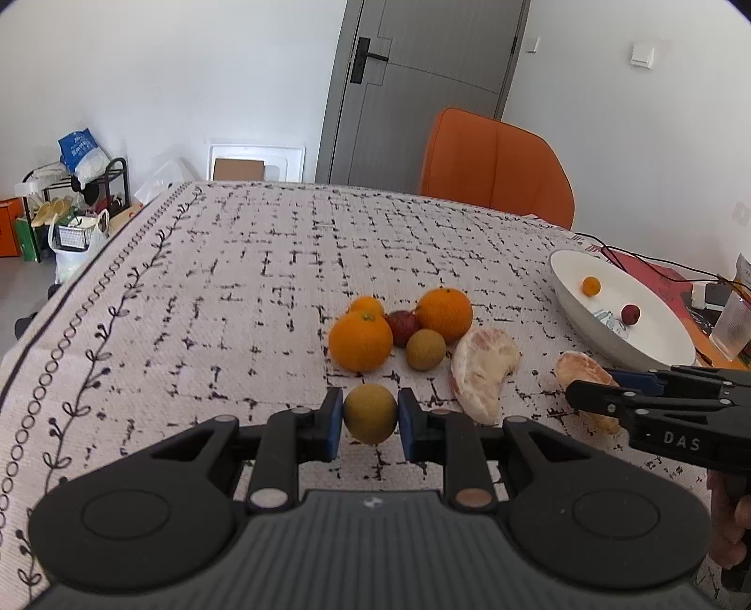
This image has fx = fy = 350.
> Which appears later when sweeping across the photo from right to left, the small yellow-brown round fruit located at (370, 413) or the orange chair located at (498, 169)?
the small yellow-brown round fruit
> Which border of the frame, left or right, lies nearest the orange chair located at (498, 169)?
right
